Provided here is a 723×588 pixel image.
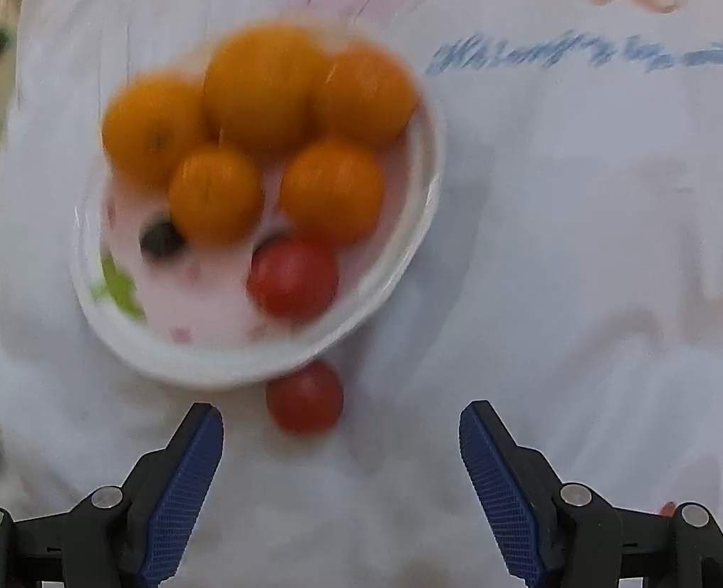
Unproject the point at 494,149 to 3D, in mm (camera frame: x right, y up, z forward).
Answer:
(57, 61, 174)

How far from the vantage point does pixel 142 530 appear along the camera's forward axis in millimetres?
65

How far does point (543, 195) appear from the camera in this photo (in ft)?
0.532

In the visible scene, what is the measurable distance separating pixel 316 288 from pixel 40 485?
0.658 feet

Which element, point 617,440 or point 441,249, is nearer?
point 617,440

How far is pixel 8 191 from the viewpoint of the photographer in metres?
0.234

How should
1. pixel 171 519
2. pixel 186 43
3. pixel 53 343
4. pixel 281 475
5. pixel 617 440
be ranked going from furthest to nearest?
1. pixel 186 43
2. pixel 53 343
3. pixel 281 475
4. pixel 617 440
5. pixel 171 519

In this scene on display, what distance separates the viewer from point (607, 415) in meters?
0.140

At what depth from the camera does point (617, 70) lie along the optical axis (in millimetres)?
165

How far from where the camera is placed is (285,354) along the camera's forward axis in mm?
162

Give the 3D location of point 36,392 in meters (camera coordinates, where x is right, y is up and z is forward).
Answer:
(-0.194, -0.059, 0.206)

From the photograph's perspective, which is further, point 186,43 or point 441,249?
point 186,43

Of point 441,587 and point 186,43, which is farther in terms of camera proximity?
point 186,43

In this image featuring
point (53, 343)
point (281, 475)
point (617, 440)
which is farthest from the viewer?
point (53, 343)

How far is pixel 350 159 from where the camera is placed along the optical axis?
16.6 cm

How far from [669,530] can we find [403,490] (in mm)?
107

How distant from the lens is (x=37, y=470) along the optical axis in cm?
18.7

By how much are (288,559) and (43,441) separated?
160 mm

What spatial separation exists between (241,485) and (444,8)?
0.844 ft

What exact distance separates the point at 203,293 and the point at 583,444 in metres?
0.180

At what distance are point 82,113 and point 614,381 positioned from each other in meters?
0.344

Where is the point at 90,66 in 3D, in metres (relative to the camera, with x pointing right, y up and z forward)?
(-0.202, 0.173, 0.252)

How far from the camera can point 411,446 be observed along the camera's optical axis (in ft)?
0.522
